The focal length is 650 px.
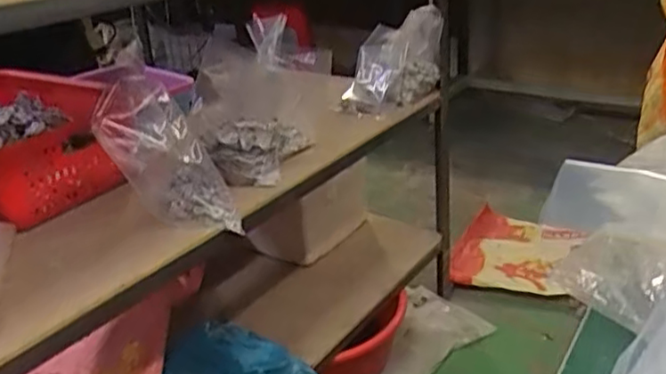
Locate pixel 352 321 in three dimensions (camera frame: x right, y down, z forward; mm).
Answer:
(40, 281, 1361)

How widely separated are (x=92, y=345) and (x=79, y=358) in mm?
34

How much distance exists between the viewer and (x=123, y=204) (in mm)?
989

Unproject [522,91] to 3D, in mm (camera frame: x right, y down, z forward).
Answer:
(730, -369, 2503)

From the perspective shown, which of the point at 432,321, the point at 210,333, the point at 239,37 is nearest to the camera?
the point at 210,333

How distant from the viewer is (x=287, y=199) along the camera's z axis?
1.068 meters

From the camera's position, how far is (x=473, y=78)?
8.622 feet

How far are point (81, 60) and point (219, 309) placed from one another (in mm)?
1008

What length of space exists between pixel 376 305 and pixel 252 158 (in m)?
0.515

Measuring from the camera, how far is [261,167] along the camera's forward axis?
3.475 feet

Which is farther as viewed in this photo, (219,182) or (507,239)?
(507,239)

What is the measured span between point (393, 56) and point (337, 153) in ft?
0.834

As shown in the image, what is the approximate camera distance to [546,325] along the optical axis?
4.943 ft

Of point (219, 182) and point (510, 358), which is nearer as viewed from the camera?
point (219, 182)

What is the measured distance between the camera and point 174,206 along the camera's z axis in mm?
1003

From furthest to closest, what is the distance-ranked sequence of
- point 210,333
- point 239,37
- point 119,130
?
point 239,37 → point 210,333 → point 119,130

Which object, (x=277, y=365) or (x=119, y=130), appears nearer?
(x=119, y=130)

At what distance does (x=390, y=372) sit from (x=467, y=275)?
1.248 ft

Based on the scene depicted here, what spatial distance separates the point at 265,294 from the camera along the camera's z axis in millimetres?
1412

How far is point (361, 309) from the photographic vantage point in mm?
1383

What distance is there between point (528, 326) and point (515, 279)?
0.525 feet

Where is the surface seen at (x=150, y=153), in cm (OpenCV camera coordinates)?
(-25.6, -4.7, 91.3)

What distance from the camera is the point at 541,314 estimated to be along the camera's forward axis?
5.071 ft
